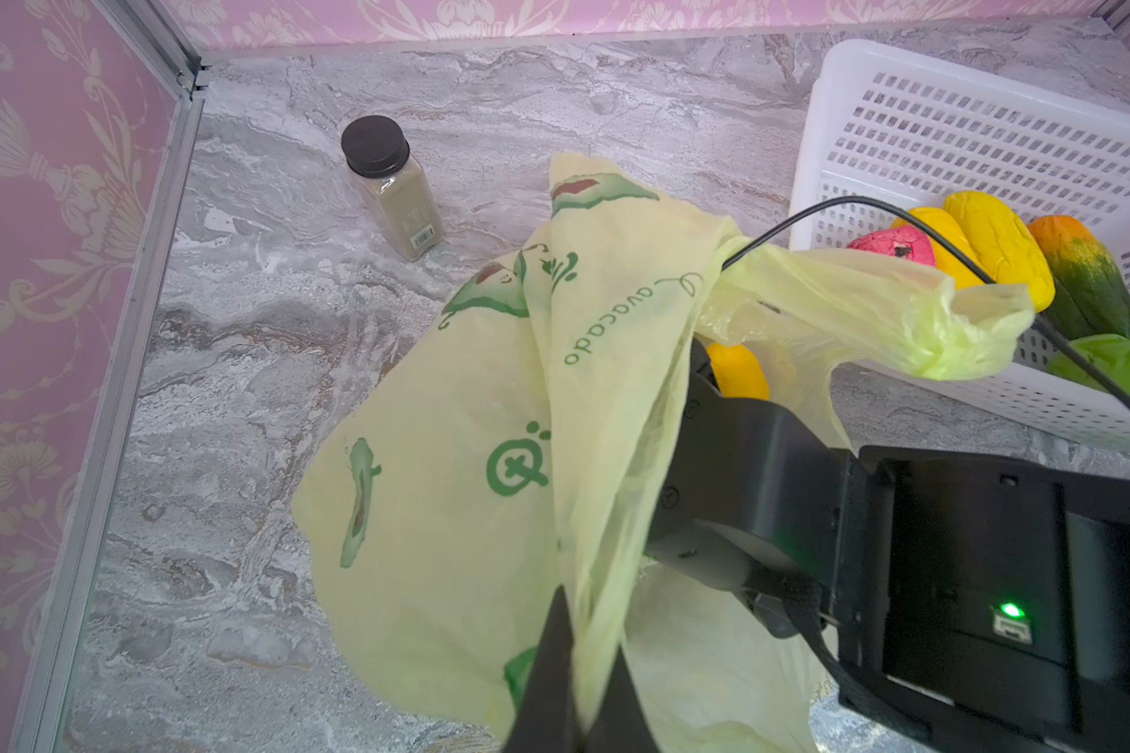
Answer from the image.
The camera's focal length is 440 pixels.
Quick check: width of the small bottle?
Around 4.7 cm.
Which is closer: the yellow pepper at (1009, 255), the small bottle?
The small bottle.
